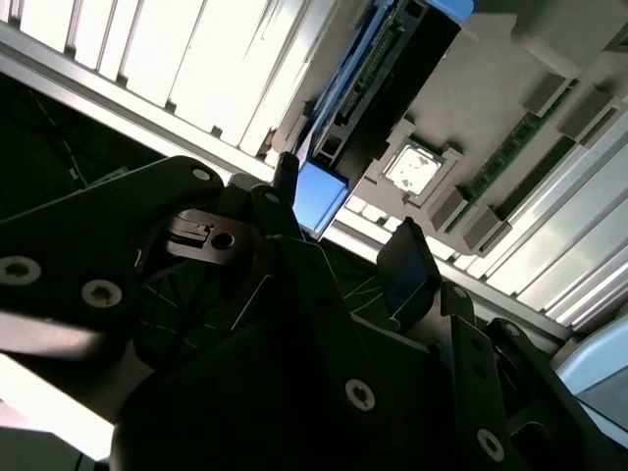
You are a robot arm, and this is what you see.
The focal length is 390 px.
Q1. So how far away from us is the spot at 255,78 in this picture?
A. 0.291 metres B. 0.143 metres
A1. A. 0.291 metres

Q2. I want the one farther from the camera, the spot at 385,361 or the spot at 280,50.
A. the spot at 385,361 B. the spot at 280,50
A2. B. the spot at 280,50

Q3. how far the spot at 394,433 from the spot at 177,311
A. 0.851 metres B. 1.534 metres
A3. B. 1.534 metres

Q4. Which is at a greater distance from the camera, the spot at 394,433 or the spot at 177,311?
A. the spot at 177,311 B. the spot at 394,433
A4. A. the spot at 177,311

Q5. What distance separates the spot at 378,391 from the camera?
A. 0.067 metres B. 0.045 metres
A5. A. 0.067 metres

